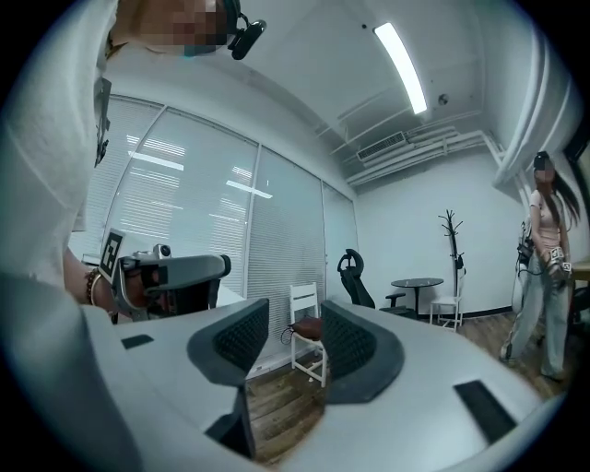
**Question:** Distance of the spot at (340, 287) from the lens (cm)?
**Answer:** 194.5 centimeters.

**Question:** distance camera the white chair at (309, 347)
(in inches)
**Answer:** 53.1 inches or so.

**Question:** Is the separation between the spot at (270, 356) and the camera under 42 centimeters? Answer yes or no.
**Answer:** No.

